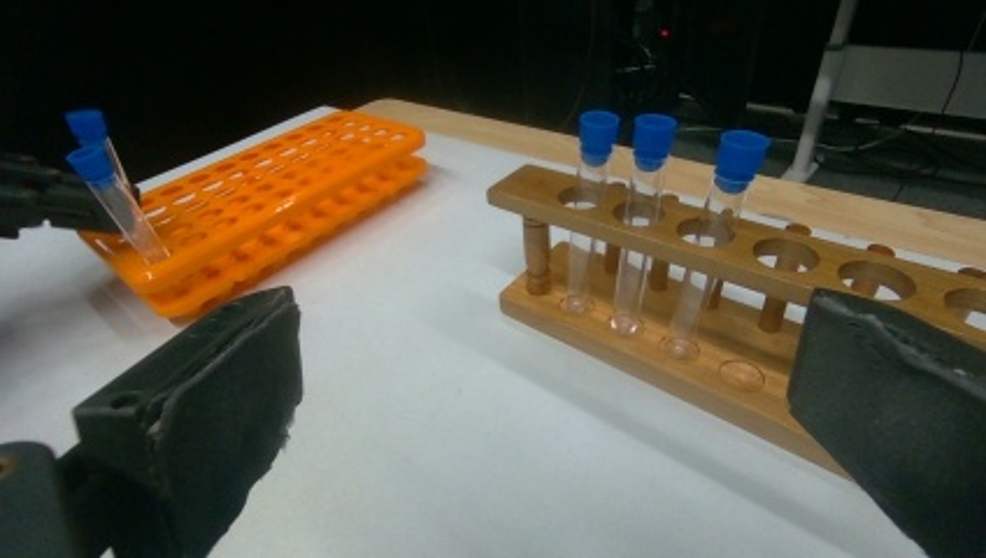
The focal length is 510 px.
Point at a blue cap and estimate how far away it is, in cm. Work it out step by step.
Pixel: (596, 122)
Edge pixels: (598, 112), (598, 163)
Span in pixels = 163 - 112 = 51 px
Real span ≈ 2.2 cm
Distance from the camera = focal length * real span / span in pixels = 510 * 2.2 / 51 = 22.0 cm
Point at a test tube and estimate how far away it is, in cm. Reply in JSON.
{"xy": [654, 126], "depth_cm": 20.0}
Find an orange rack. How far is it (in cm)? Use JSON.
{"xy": [254, 208], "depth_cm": 35.7}
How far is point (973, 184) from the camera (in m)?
1.455
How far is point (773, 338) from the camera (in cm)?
25.1
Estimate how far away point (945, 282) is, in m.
0.170
